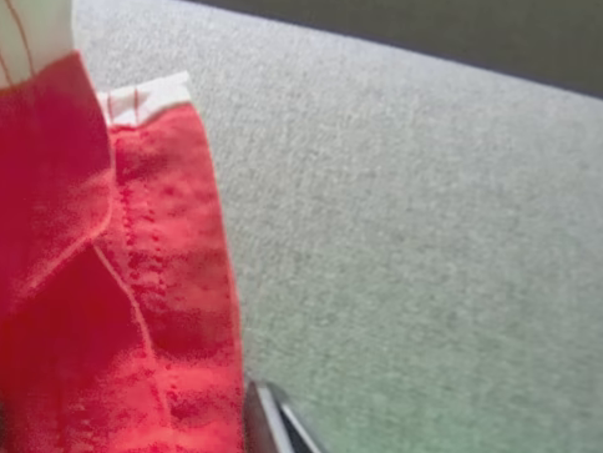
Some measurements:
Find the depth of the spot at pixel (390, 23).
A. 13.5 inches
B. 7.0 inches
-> A
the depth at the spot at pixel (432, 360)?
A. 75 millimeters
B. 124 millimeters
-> B
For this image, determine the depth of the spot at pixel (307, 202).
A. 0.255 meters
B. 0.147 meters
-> B
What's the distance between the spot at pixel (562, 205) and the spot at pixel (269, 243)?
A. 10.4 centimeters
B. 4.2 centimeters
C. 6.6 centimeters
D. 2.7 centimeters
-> C
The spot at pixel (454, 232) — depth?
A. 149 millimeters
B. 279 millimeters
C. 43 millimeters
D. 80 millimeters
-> A
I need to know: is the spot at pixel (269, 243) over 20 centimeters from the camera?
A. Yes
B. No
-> B
